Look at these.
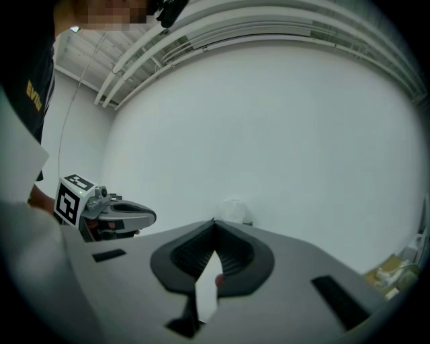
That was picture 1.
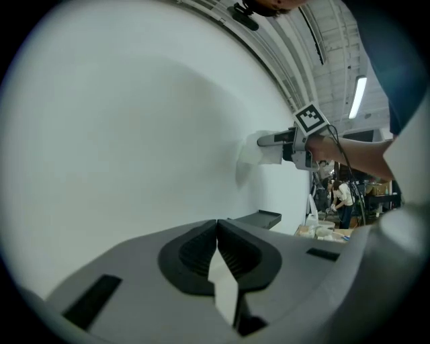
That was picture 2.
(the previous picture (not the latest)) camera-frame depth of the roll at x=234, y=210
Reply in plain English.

16.2 inches or so.

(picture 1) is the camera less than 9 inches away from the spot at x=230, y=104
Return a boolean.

false

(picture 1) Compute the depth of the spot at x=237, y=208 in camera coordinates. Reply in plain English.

The spot at x=237, y=208 sits about 16.0 inches away.

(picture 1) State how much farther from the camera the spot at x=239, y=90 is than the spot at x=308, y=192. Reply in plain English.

7.0 inches, approximately.

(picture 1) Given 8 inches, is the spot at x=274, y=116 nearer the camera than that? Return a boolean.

false

